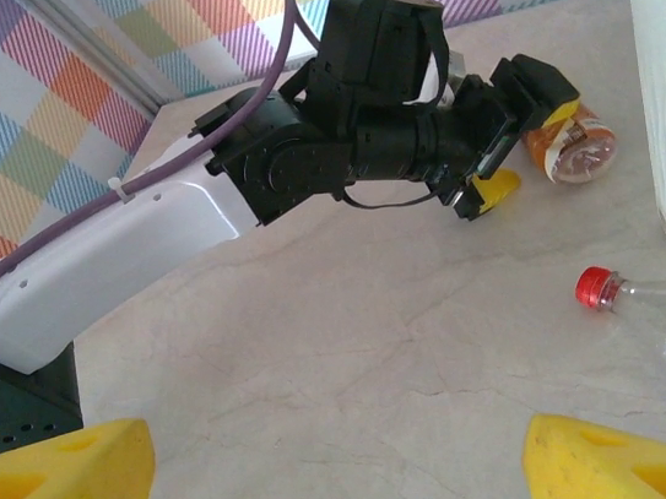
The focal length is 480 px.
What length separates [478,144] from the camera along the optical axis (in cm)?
36.4

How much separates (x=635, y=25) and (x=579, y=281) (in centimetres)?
18.3

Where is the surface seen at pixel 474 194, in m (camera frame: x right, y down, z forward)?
(0.122, -0.048, 0.419)

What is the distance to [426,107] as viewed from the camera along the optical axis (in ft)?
1.144

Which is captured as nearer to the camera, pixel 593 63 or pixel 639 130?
pixel 639 130

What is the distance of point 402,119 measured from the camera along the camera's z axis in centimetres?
33.7

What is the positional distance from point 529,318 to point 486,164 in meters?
0.129

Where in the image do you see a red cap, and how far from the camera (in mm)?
(593, 287), 348 mm

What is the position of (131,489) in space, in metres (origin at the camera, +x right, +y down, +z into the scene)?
(-0.036, 0.043, 0.084)

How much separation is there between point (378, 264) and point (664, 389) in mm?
259

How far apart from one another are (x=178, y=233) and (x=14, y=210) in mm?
653

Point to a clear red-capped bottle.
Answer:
(654, 314)

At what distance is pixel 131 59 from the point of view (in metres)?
0.900

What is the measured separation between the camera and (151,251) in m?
0.292

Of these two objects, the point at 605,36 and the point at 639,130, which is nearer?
the point at 639,130

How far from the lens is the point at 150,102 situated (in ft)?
3.197

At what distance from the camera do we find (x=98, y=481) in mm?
73

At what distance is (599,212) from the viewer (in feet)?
1.336

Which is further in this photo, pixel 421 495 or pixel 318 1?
pixel 318 1
